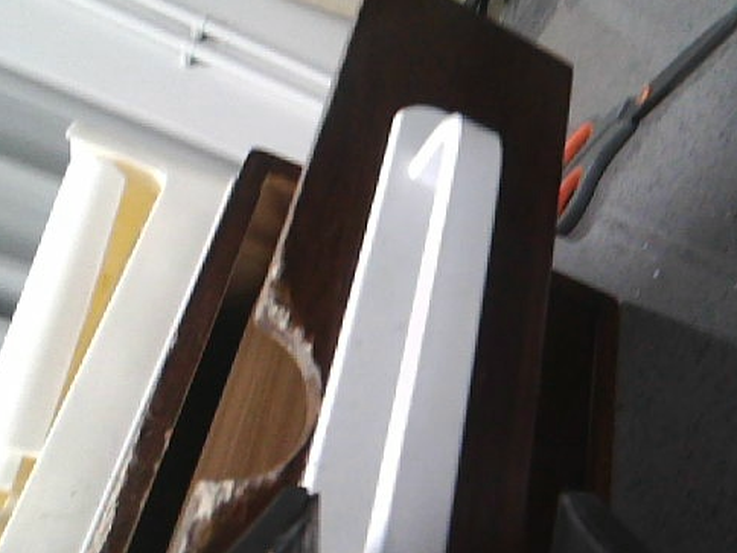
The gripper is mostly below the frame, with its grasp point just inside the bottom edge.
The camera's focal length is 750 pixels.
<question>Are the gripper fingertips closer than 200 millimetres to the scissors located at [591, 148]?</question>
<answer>No</answer>
